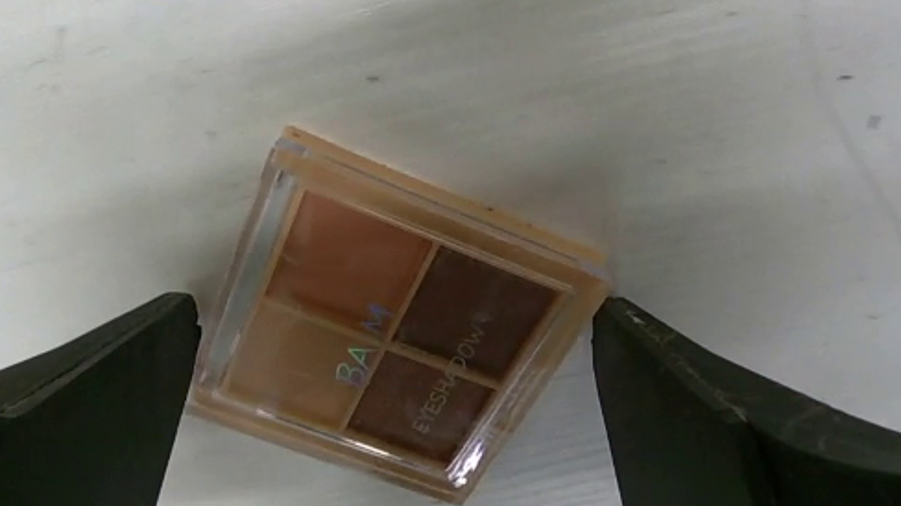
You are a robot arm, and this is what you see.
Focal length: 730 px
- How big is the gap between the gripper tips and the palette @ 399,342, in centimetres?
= 0.8
